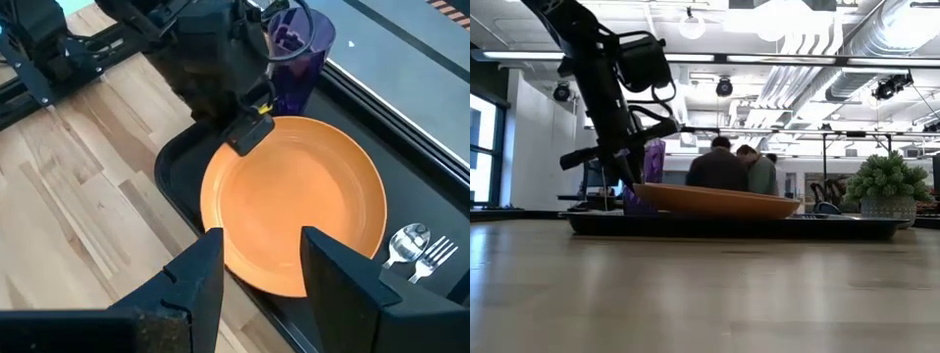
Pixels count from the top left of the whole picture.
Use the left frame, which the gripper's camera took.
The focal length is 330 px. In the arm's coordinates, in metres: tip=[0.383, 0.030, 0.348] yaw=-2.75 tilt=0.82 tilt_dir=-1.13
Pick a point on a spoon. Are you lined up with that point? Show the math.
Spoon: at (407, 242)
Where the gripper would land, going straight down: (255, 321)
Offset right in the image ≈ 0.221 m
Offset up in the image ≈ 0.103 m
Image right, in the arm's axes = (cos(yaw), sin(yaw)) = (cos(-2.75), sin(-2.75)) = (-0.924, -0.382)
Image up, in the arm's axes = (-sin(yaw), cos(yaw)) = (0.382, -0.924)
Move = offset right × image right + offset up × image up = 0.221 × (-0.924, -0.382) + 0.103 × (0.382, -0.924) = (-0.165, -0.180) m
New position = tip + move = (0.383, 0.030) + (-0.165, -0.180) = (0.218, -0.150) m
Length of the move = √((-0.165)² + (-0.180)²) = 0.244 m
Lined up (within 0.02 m)? 0.244 ≥ 0.02, so no
